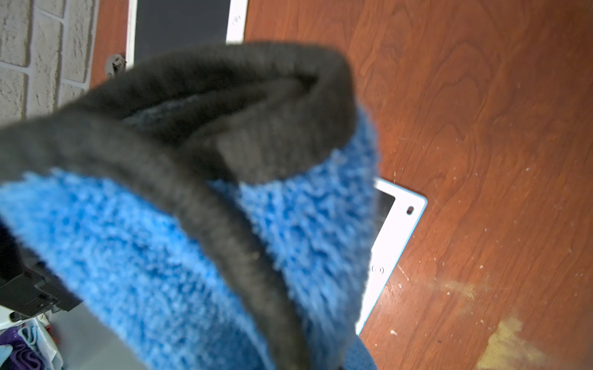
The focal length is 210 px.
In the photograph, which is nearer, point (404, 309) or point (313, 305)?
point (313, 305)

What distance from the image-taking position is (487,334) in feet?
0.704

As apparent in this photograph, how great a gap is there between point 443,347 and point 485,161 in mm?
193

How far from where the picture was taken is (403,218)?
0.233m

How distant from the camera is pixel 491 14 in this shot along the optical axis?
0.645 ft

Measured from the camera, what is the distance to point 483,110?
204mm

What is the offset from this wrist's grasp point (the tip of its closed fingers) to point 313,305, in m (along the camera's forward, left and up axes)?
(-0.041, -0.006, 0.020)

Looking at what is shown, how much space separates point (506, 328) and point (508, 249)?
0.076m

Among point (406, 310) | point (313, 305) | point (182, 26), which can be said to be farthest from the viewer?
point (182, 26)

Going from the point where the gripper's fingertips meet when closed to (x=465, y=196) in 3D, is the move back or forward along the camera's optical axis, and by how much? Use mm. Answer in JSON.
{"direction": "forward", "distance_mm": 118}

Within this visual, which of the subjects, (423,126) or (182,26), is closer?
(423,126)

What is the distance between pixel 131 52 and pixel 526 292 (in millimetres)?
622

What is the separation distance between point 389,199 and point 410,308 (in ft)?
0.392

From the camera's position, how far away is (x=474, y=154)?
0.685ft

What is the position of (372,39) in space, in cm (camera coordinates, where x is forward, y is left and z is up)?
(23.4, -9.7, 15.0)

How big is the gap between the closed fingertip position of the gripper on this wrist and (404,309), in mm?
217

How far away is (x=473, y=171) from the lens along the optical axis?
21.0 centimetres

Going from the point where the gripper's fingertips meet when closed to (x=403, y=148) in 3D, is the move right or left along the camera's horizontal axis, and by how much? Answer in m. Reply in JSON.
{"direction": "right", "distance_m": 0.129}

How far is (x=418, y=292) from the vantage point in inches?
9.22

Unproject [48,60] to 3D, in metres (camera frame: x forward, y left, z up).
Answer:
(0.447, 0.514, 0.244)

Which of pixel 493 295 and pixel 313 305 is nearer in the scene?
pixel 313 305

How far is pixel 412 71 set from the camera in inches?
8.76

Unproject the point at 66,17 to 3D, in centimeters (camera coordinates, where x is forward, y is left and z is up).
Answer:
(44.5, 47.4, 33.0)

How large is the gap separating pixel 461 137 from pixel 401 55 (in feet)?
0.339

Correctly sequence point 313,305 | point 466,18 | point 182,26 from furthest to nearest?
point 182,26 > point 466,18 > point 313,305

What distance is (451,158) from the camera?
0.707 feet

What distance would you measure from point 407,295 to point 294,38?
32.2 cm
